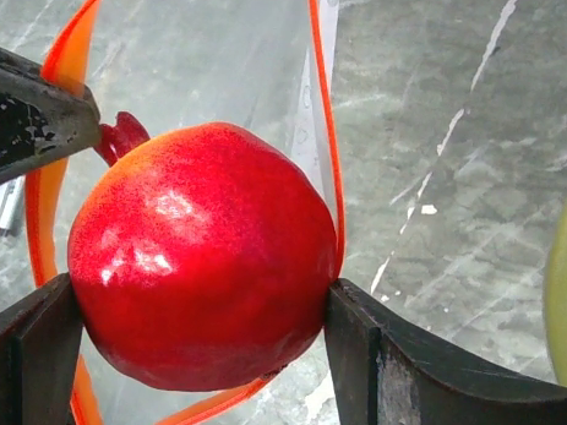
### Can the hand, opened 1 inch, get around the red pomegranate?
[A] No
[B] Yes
A

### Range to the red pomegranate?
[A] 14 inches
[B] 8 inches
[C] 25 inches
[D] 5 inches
D

